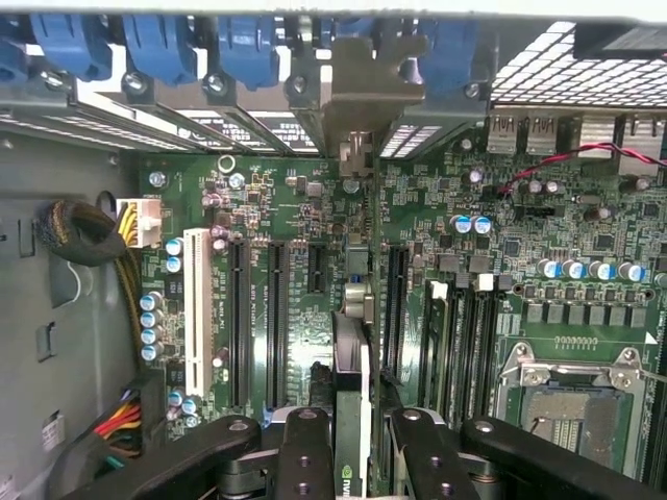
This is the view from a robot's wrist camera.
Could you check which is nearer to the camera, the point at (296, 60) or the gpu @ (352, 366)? point at (296, 60)
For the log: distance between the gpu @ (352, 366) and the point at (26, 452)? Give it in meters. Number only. 0.13
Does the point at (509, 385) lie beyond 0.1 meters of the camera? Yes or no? Yes
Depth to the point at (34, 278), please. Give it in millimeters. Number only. 156
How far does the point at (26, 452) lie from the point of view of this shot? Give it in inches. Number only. 6
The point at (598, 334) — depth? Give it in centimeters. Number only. 21
